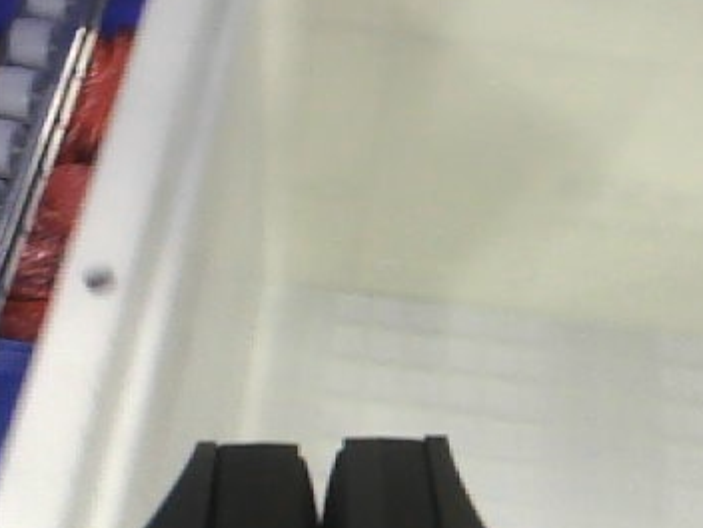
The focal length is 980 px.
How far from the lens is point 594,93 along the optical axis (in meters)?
0.309

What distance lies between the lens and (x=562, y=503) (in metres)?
0.390

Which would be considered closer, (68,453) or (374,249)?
(68,453)

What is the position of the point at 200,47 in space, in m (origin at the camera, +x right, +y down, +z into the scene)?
(-0.038, -0.054, 0.245)

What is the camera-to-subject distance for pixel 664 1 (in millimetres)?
279

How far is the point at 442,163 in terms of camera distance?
0.343 meters

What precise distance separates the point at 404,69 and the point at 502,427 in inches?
6.47

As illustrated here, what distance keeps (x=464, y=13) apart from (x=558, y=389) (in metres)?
0.183

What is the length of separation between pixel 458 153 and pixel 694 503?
17.3cm

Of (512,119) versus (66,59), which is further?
(66,59)

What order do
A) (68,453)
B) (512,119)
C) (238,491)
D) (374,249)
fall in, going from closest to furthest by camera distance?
(238,491) < (68,453) < (512,119) < (374,249)

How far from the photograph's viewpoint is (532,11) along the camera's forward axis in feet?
0.935

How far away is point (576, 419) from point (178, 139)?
23.7 cm

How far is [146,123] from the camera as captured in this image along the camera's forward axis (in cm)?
23.0

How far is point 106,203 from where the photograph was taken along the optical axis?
219mm

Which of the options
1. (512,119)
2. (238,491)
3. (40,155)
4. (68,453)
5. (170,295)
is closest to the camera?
(238,491)

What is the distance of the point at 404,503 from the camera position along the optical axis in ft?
0.329

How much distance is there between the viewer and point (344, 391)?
0.403 m

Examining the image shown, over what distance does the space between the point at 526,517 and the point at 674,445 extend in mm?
70

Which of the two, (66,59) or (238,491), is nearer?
(238,491)

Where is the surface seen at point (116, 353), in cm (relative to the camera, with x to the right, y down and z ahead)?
(-4.8, 1.8, 20.2)

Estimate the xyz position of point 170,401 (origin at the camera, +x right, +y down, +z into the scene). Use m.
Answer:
(-0.042, 0.032, 0.230)

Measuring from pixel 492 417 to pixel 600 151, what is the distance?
0.412 ft
